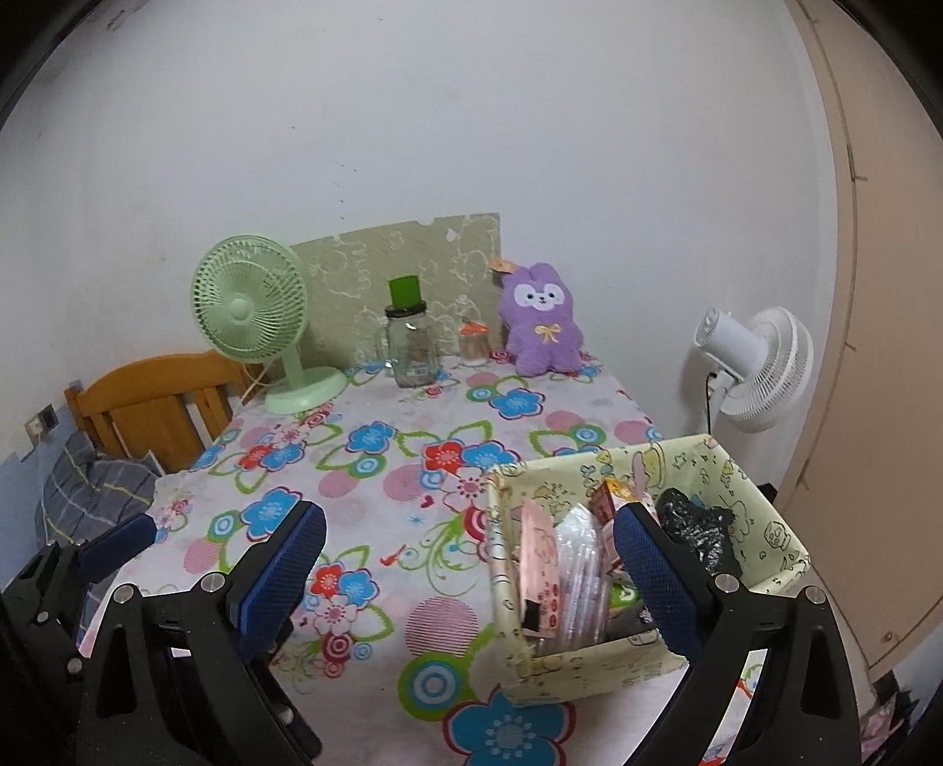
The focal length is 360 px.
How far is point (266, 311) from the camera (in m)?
0.473
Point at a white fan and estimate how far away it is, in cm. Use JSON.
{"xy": [752, 360], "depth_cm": 57.3}
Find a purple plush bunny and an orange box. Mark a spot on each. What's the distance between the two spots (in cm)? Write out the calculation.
Purple plush bunny: pixel (543, 322), depth ~ 60.3 cm
Orange box: pixel (613, 495), depth ~ 23.4 cm
Difference in the image plane ~ 20.6 cm
Depth difference = 60.3 - 23.4 = 36.9 cm
Distance = sqrt(difference in the image plane**2 + depth difference**2) = sqrt(20.6**2 + 36.9**2) = 42.3 cm
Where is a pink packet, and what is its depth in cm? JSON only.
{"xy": [540, 560], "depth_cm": 21.0}
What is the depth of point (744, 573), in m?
0.189
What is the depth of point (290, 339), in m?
0.529
